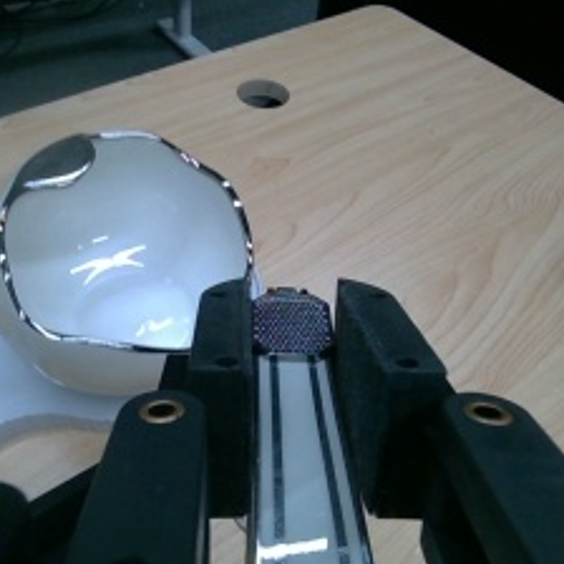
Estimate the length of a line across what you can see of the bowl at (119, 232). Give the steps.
Real span ≈ 13.5 cm
Opposite edges: (23, 357), (187, 156)
Apparent span = √((187 - 23)² + (357 - 156)²) = 259 px
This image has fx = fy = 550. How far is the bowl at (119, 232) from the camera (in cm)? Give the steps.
Distance = focal length · real span / apparent span = 550 · 13.5 / 259 = 28.7 cm
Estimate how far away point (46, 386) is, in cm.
29.2
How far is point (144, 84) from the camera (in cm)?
50.7
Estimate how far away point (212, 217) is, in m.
0.310
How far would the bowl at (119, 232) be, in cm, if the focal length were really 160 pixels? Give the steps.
Distance = focal length · real span / apparent span = 160 · 13.5 / 259 = 8.3 cm
